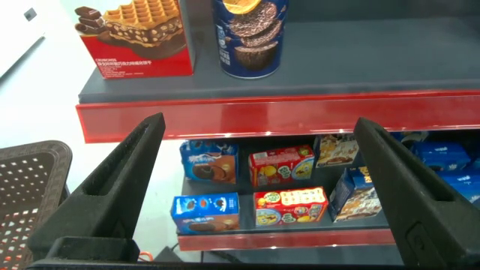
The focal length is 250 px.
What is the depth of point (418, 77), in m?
0.230
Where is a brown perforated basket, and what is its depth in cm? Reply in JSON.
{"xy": [34, 162], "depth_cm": 25.0}
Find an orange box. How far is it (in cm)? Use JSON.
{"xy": [289, 206], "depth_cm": 45.8}
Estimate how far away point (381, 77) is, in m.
0.231
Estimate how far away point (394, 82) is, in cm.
22.6
